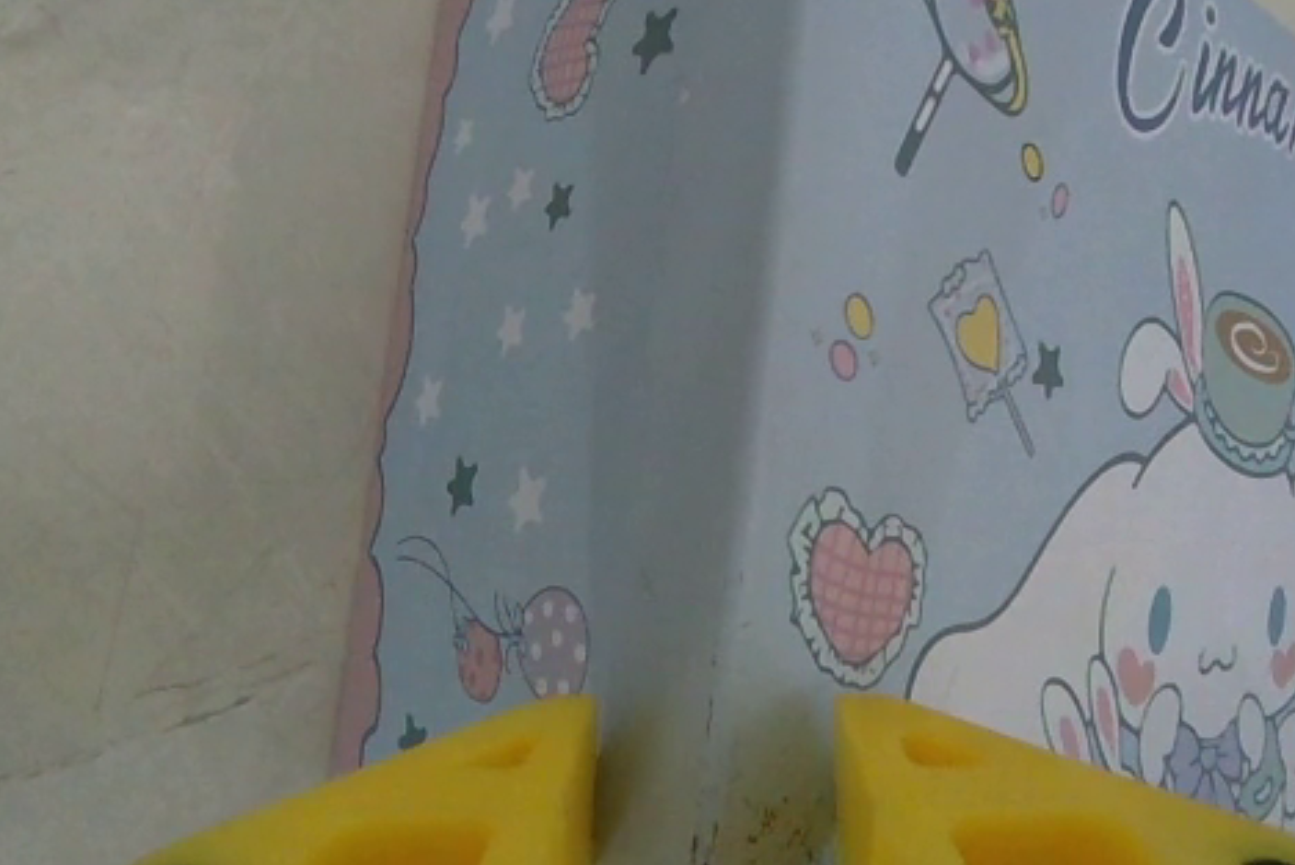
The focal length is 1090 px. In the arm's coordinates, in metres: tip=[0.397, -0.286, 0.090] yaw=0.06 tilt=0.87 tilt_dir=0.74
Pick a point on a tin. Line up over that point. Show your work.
Tin: at (749, 230)
Spot straight below the gripper: (716, 754)
Gap right in the picture: about 0.002 m
Gap up in the picture: about 0.044 m
Picture right, in the arm's axes = (cos(yaw), sin(yaw)) = (cos(0.06), sin(0.06)) = (0.998, 0.060)
Picture up, in the arm's axes = (-sin(yaw), cos(yaw)) = (-0.060, 0.998)
Move = gap right * picture right + gap up * picture up = 0.002 * (0.998, 0.060) + 0.044 * (-0.060, 0.998) = (-0.001, 0.044) m
Goal = tip + move = (0.397, -0.286) + (-0.001, 0.044) = (0.396, -0.242) m
Distance to move = sqrt((-0.001)^2 + 0.044^2) = 0.044 m
Lined up before the move (within 0.02 m)? 0.044 >= 0.02, so no
